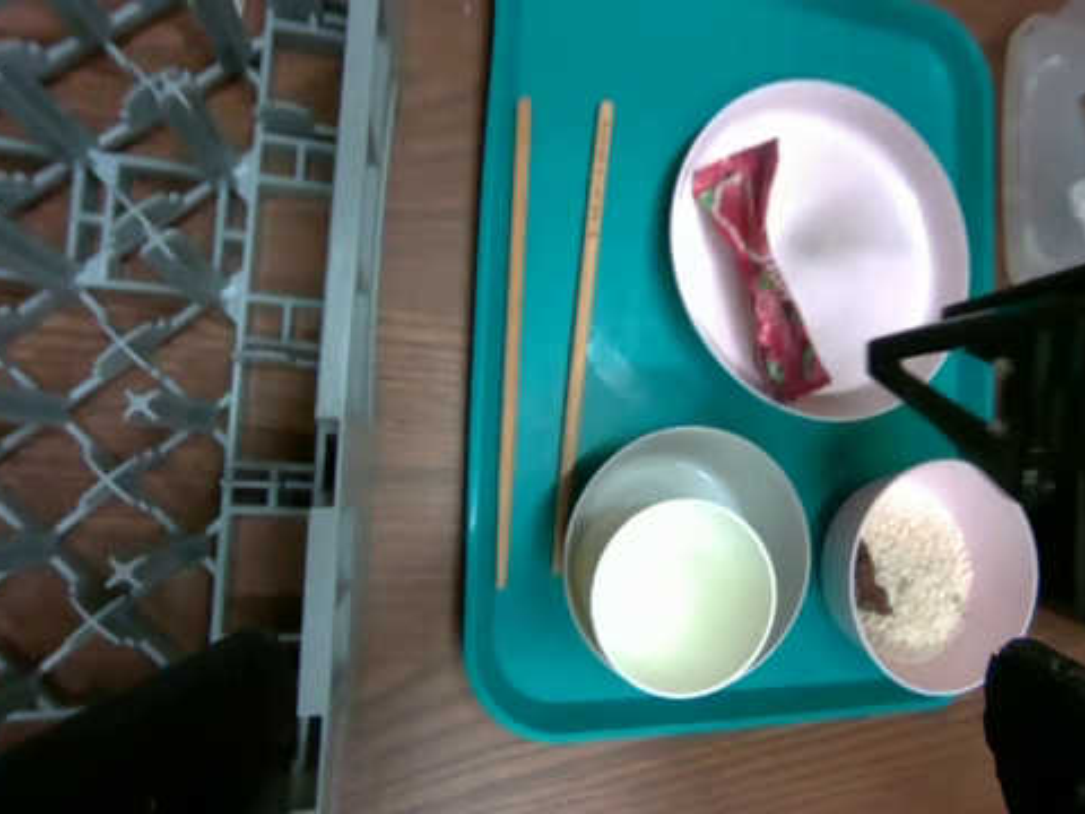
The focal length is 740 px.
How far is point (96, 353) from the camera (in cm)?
30.3
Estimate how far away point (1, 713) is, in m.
0.277
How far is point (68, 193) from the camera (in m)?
0.296
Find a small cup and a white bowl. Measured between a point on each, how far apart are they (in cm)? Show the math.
Small cup: at (681, 589), depth ≈ 29.4 cm
White bowl: at (862, 218), depth ≈ 42.4 cm
Offset in the image plane ≈ 21.4 cm
Depth offset = 42.4 - 29.4 = 13.0 cm
Straight-line distance = sqrt(offset in the image plane^2 + depth offset^2) = sqrt(21.4^2 + 13.0^2) = 25.0 cm
